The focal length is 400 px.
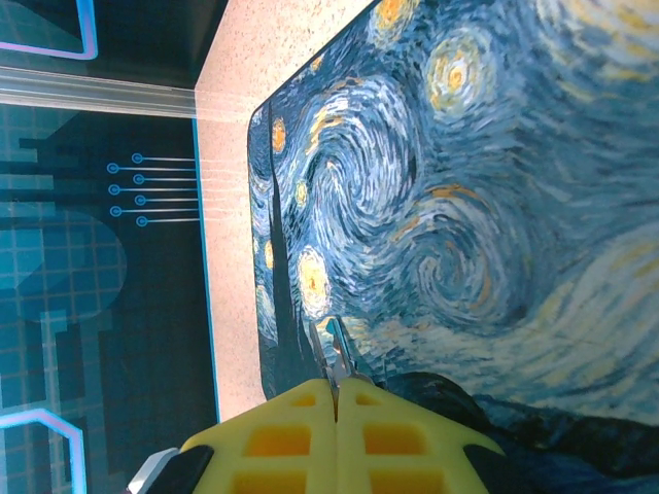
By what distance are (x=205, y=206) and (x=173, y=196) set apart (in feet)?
0.378

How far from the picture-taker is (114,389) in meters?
0.652

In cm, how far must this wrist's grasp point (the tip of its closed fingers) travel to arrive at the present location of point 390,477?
3.6

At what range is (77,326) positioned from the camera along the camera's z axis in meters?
0.635

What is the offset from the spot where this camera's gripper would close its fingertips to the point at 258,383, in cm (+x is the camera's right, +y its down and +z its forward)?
(-8.1, 11.1, 34.9)

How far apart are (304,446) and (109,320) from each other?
69.2cm

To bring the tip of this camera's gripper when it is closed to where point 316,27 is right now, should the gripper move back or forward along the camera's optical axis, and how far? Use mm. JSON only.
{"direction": "forward", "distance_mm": 182}

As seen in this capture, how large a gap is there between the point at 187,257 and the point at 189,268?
0.019 metres

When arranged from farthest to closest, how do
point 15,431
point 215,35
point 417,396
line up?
1. point 15,431
2. point 215,35
3. point 417,396

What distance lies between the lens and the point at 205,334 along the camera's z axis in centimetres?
72.5

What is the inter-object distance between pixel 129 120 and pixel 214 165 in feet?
0.811

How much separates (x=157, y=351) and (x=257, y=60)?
1.702 ft

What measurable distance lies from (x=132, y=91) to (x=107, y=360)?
450mm

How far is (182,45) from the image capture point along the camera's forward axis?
584 mm

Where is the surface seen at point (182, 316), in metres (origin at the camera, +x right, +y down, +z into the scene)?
(-0.262, 0.115, 0.710)

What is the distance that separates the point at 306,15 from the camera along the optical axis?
0.287 m

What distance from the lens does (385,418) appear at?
0.072 metres

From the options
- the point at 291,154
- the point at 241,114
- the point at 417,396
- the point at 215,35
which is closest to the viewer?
the point at 417,396

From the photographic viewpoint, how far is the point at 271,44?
35.1 centimetres

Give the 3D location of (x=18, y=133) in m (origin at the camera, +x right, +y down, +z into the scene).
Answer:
(-0.485, -0.183, 0.618)

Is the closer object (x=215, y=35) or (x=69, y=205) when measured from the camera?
(x=215, y=35)

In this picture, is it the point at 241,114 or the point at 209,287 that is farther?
the point at 209,287

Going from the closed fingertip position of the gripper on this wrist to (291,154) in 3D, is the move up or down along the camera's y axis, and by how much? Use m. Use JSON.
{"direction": "up", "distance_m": 0.071}

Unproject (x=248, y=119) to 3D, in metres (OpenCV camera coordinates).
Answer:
(-0.086, -0.137, 0.419)

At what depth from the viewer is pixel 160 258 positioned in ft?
2.298

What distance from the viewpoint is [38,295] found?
2.019 ft

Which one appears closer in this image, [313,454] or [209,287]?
[313,454]
